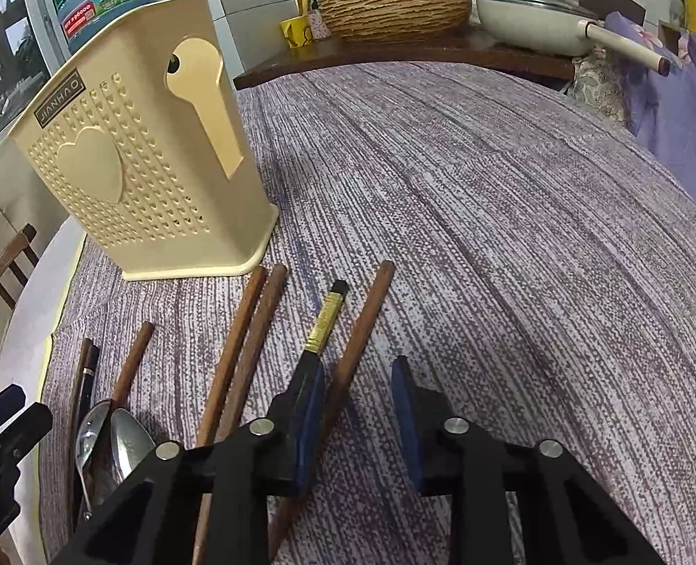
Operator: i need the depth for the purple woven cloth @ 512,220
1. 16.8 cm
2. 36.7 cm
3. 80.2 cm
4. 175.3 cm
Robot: 1
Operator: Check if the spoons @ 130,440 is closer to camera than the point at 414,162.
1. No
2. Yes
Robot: 2
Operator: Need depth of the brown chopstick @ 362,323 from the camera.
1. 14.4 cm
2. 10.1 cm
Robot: 1
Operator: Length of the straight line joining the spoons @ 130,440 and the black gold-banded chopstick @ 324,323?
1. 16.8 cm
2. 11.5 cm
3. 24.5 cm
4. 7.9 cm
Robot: 2
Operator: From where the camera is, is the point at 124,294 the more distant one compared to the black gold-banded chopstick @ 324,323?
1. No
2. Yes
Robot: 2
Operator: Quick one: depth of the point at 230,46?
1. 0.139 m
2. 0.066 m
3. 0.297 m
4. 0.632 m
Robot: 4
